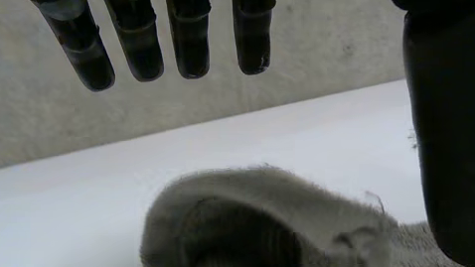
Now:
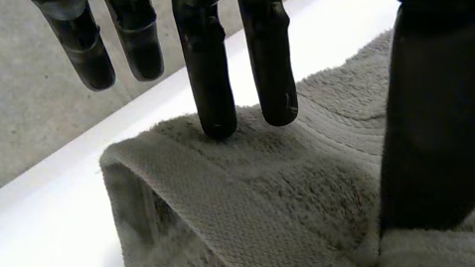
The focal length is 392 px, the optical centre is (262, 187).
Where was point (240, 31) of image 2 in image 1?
[361, 89]
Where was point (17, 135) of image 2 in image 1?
[150, 105]
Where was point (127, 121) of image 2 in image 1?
[244, 131]
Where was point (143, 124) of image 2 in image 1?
[260, 141]
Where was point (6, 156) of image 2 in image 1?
[134, 118]
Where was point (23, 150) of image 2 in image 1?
[149, 118]
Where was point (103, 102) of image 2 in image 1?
[226, 105]
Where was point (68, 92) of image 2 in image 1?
[203, 86]
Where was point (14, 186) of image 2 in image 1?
[133, 146]
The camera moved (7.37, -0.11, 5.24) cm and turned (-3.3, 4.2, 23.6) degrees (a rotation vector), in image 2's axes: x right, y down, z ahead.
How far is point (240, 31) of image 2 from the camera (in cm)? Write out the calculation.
Same point in image 1: (361, 89)
Lens distortion: small
With the camera's turn undone = (361, 89) rotated by (3.3, -4.2, -23.6) degrees = (281, 40)
Disparity in x = 281 - 240 = 41 px
Pixels from centre = 281 - 262 = 19 px
Depth = (focal length * move right - pixels from centre * move ahead) / disparity = (392 * 7.37 - 19 * 5.24) / 41 = (2889.04 - 99.56) / 41 = 2789.48 / 41 = 68.0 cm
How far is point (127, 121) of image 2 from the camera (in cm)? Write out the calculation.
Same point in image 1: (244, 131)
Lens distortion: small
With the camera's turn undone = (244, 131) rotated by (3.3, -4.2, -23.6) degrees = (190, 126)
Disparity in x = 190 - 127 = 63 px
Pixels from centre = 190 - 262 = -72 px
Depth = (focal length * move right - pixels from centre * move ahead) / disparity = (392 * 7.37 - (-72) * 5.24) / 63 = (2889.04 - (-377.28)) / 63 = 3266.32 / 63 = 51.8 cm
